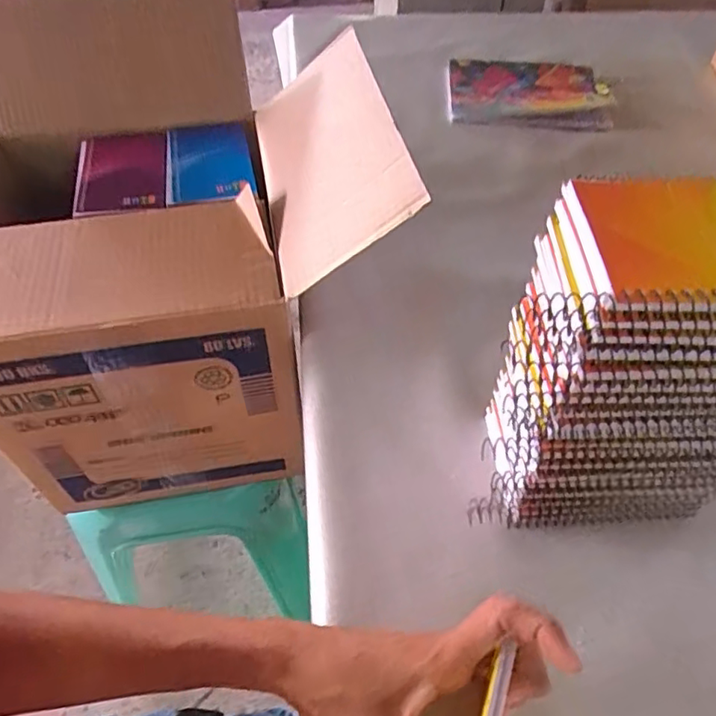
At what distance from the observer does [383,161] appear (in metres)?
0.45

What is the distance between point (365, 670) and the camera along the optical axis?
28.7 centimetres

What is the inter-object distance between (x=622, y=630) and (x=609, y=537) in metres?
0.06

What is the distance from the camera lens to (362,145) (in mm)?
468

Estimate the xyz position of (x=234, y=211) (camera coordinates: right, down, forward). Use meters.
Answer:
(-0.108, -0.128, 0.509)

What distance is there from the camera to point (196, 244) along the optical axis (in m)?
0.48

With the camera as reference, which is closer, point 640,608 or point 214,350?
point 640,608

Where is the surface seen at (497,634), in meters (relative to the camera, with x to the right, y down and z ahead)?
(0.067, 0.132, 0.278)

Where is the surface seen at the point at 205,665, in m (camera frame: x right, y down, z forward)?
(-0.081, 0.164, 0.310)

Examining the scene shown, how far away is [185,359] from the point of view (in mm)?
479

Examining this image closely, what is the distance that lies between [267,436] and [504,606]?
35.1 cm

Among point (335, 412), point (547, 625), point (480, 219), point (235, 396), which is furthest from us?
point (480, 219)

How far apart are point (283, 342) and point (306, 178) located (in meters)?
0.15

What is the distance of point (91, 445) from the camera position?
0.54 meters

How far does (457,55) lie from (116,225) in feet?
1.62

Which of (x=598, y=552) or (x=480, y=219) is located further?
(x=480, y=219)

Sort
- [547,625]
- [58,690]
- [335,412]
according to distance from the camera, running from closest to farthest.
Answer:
1. [547,625]
2. [58,690]
3. [335,412]

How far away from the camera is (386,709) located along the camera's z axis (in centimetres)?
27.4

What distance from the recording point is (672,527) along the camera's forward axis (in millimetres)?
395

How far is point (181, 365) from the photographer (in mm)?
484

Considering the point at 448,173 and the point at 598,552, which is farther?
the point at 448,173

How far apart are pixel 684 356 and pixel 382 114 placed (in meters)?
0.30

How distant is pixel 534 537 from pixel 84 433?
39.6 cm
